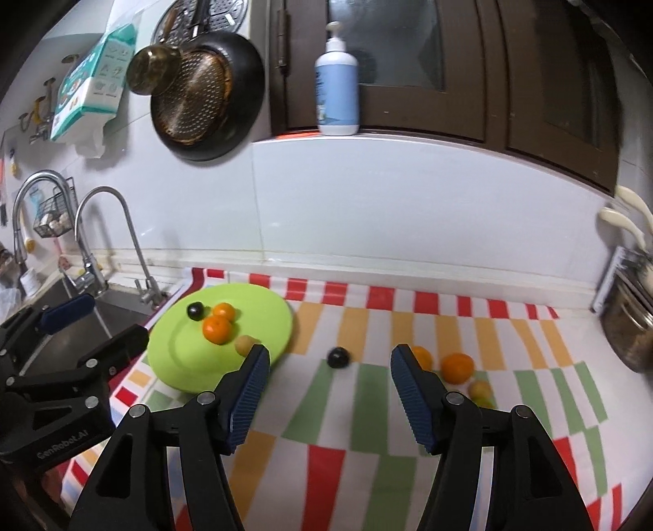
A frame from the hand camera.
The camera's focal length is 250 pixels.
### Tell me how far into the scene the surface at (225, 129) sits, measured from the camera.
Depth: 28.6 cm.

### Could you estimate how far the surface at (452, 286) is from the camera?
37.7 cm, roughly.

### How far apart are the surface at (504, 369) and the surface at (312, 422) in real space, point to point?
~25.4 cm

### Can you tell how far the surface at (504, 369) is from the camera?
The camera is 26.2 cm from the surface at (504, 369).

